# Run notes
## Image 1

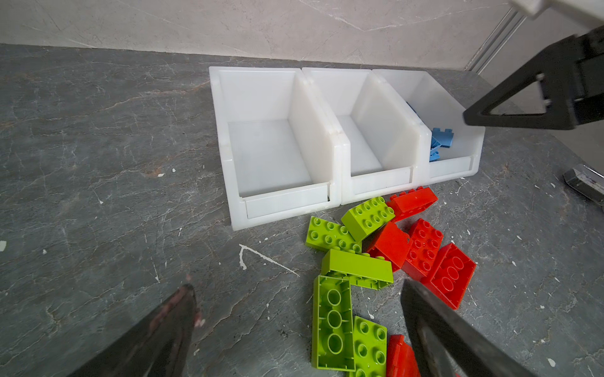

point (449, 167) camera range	0.308 m.
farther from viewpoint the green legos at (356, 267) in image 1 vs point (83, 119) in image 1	Point (83, 119) in image 1.
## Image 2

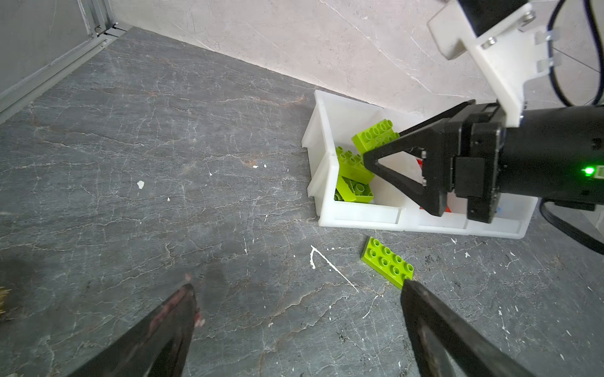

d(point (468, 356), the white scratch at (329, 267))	0.188 m.
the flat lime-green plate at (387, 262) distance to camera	0.258 m.
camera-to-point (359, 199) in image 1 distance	0.258 m.
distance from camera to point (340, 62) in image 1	0.549 m.
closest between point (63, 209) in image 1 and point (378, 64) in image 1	Point (63, 209) in image 1.
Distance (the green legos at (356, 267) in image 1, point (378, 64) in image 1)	0.557 m.
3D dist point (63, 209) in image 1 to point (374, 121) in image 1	0.391 m.
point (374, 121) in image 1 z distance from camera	0.333 m.
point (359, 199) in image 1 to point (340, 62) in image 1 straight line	0.422 m.
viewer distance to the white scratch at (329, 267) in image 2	0.243 m.
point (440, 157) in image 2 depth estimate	0.154 m.
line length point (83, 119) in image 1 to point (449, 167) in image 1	0.507 m.
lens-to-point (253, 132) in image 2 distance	0.334 m.
